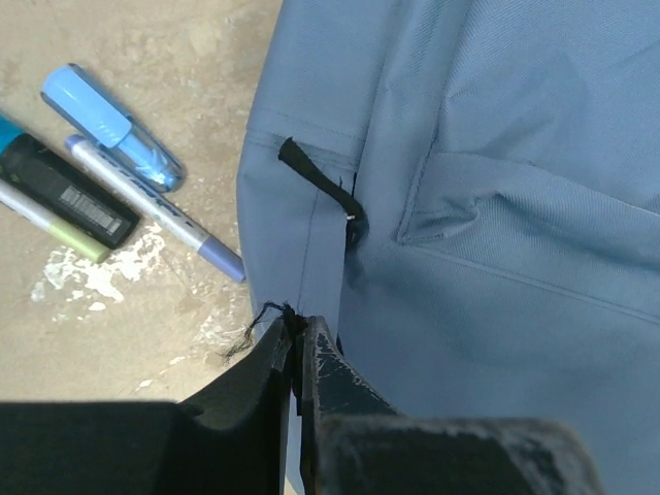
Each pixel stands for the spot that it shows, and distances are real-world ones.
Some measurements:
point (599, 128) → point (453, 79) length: 86 millimetres
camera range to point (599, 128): 237 millimetres
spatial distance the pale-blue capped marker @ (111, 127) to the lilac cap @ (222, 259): 92 millimetres
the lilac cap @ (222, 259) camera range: 254 millimetres
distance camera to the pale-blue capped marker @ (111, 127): 237 millimetres
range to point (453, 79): 222 millimetres
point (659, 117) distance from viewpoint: 236 millimetres
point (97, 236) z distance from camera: 241 millimetres
